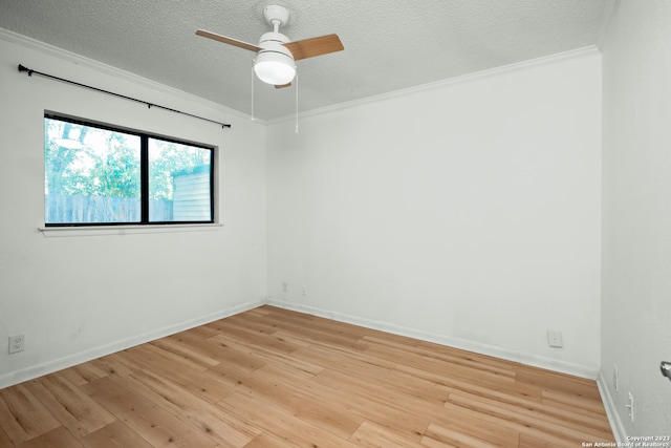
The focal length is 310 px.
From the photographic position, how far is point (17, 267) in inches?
91.3

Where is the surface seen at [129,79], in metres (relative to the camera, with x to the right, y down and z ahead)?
(-1.96, -1.38, 2.92)

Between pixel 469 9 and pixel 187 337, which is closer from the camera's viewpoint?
pixel 469 9

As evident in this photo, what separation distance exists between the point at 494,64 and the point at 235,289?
3742 mm

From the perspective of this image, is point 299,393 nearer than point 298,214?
Yes

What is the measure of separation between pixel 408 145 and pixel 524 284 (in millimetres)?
1705

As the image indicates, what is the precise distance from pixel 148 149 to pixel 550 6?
3588 mm

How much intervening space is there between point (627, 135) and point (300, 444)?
2.47 metres

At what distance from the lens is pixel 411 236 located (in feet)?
10.6

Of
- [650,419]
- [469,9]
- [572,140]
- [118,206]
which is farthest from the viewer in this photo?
[118,206]

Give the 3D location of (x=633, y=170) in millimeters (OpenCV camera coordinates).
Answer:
(1510, -271, 1555)

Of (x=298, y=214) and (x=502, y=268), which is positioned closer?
(x=502, y=268)

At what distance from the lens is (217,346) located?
299cm

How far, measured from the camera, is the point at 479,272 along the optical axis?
2852mm

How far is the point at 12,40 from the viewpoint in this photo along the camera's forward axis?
226cm

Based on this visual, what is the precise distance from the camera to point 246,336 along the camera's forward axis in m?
3.25

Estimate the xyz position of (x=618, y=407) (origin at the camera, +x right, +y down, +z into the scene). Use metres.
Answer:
(1.65, 1.07, 1.80)

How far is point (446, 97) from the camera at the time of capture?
300 cm

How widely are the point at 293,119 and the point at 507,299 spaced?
129 inches

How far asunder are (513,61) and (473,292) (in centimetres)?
204

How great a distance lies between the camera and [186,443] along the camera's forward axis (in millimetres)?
1717

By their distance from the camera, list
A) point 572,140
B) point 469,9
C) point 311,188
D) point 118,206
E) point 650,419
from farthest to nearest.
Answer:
1. point 311,188
2. point 118,206
3. point 572,140
4. point 469,9
5. point 650,419

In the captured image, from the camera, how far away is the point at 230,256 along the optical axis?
3955 mm
